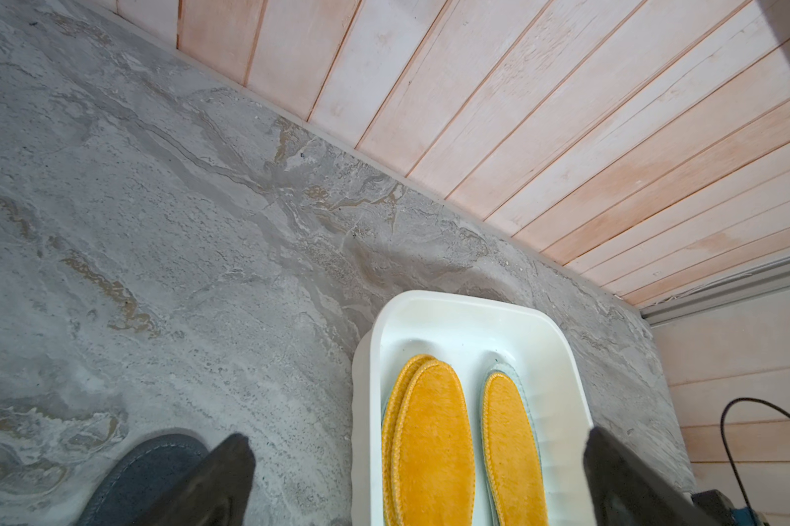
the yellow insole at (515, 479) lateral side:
Right.
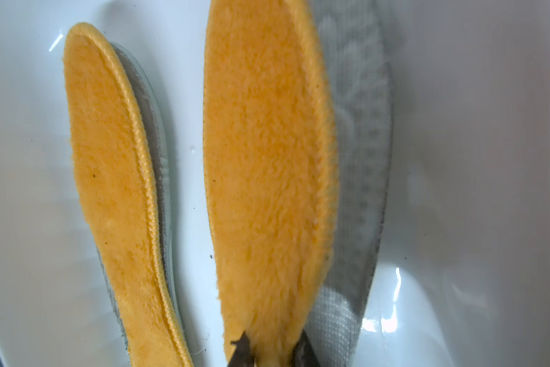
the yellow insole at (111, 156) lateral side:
Left.
